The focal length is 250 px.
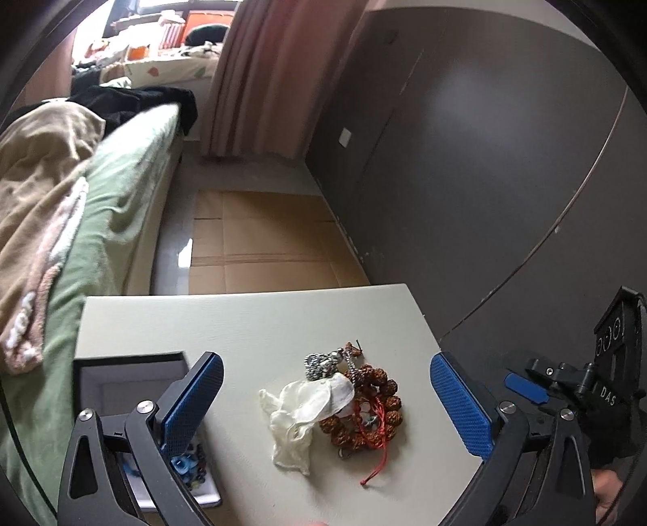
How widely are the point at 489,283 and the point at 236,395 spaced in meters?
0.616

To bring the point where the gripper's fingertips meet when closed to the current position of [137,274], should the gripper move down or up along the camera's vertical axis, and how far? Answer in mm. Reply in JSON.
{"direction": "up", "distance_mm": 50}

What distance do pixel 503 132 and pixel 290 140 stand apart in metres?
1.220

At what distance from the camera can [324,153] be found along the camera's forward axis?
1.297 meters

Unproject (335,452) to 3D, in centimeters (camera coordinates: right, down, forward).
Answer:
(1.0, 15.8, 19.1)

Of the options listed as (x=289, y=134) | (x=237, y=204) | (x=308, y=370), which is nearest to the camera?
(x=308, y=370)

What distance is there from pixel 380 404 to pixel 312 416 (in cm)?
7.3

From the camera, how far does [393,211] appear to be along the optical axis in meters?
0.861

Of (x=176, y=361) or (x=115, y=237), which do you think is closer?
(x=176, y=361)

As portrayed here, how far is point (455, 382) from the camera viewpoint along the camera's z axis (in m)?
0.081

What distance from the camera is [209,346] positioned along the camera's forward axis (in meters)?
0.219

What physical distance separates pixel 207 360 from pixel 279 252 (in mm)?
891

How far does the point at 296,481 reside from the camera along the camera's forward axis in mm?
163

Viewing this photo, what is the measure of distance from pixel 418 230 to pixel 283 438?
73.7 centimetres

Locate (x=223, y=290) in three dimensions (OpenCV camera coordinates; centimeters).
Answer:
(-33.4, 3.0, 76.8)

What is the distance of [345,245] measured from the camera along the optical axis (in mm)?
1115

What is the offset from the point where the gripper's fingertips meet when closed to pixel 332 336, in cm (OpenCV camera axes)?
(0.8, 2.6, 14.3)

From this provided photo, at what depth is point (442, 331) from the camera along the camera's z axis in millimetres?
686

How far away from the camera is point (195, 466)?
0.138 m

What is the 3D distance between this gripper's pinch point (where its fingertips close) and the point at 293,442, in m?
0.118

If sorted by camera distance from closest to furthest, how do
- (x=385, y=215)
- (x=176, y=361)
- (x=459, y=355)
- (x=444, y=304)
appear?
(x=176, y=361) < (x=459, y=355) < (x=444, y=304) < (x=385, y=215)

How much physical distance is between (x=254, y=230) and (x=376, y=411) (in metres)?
0.913

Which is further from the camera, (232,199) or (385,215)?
(232,199)

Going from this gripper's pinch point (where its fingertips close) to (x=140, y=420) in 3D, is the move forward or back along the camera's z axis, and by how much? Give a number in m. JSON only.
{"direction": "back", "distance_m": 0.078}

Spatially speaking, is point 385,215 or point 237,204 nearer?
point 385,215

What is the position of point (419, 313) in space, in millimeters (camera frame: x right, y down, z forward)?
(135, 46, 337)

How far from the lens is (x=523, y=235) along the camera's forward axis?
445mm
